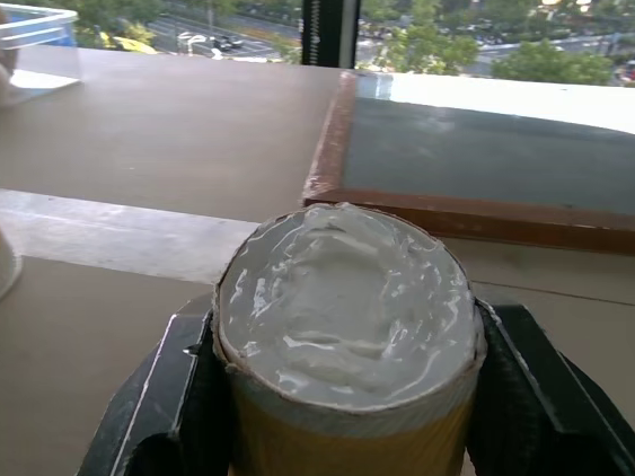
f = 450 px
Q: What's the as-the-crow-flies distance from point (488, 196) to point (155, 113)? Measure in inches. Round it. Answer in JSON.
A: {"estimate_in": 12}
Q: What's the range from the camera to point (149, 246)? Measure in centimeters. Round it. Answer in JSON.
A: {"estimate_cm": 22}
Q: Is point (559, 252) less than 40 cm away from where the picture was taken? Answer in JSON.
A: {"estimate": true}
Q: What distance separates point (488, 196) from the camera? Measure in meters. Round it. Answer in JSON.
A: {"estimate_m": 0.24}
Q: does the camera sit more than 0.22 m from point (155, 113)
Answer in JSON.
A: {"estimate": true}
